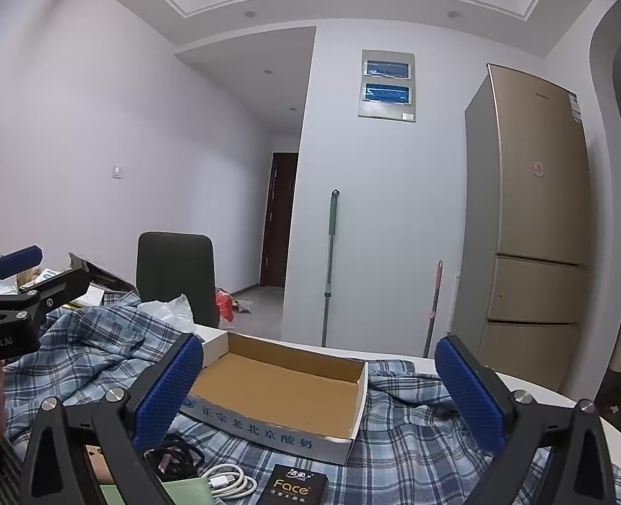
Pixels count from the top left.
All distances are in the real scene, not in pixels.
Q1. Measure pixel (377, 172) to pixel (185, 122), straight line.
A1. Just about 1.87 m.

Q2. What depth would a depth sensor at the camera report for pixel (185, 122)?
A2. Estimated at 2.19 m.

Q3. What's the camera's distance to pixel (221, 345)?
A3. 0.43 m.

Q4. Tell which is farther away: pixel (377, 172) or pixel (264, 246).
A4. Pixel (264, 246) is further away.

